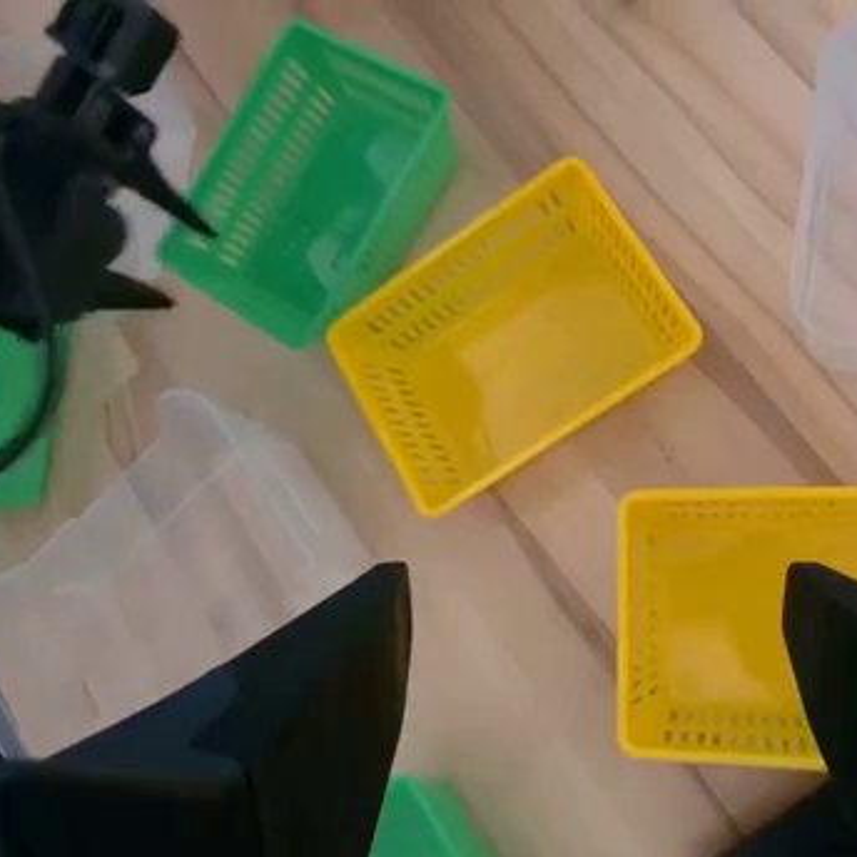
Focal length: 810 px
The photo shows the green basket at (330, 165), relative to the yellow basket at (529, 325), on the left.
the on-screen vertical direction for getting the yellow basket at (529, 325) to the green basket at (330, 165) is up
